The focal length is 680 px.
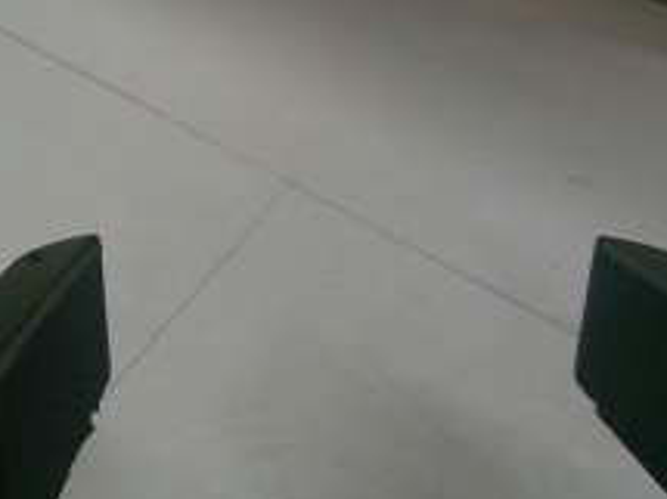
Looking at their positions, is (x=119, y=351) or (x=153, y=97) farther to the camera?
(x=153, y=97)

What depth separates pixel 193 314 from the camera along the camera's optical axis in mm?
140

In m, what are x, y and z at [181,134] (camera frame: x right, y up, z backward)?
(-0.038, 0.029, -0.166)

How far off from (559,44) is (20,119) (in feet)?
0.484

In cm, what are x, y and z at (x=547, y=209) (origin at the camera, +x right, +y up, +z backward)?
(4.9, 0.9, -16.1)

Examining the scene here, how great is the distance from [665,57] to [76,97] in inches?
6.34

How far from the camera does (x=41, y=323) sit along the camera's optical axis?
0.071 metres

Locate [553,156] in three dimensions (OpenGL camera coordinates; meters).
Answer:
(0.054, 0.023, -0.171)

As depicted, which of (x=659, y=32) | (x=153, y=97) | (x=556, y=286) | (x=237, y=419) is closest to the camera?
(x=237, y=419)

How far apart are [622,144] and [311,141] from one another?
7.8 cm

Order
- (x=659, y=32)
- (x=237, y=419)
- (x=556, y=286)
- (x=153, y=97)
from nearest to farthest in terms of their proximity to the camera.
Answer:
(x=237, y=419)
(x=556, y=286)
(x=153, y=97)
(x=659, y=32)

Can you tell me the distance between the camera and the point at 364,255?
0.151 m

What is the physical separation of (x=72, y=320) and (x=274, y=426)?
5.9cm

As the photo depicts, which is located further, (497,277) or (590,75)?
(590,75)

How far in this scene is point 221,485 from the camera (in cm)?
12.1

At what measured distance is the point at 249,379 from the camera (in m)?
0.133

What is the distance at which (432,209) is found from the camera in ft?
0.521

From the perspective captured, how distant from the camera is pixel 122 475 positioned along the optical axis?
121 millimetres

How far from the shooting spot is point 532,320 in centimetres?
14.5

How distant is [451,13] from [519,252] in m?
0.082

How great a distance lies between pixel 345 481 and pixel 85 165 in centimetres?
9.5

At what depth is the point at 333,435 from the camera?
12.8 cm

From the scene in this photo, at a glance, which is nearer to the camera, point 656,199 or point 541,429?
point 541,429
